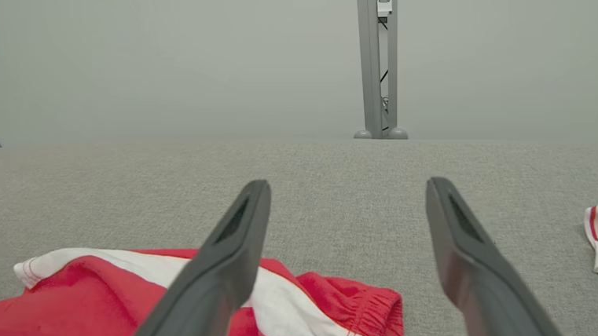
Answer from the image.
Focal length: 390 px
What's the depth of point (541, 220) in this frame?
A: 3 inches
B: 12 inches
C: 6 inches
B
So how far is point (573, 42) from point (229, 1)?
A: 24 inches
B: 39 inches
A
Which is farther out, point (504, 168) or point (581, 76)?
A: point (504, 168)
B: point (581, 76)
B
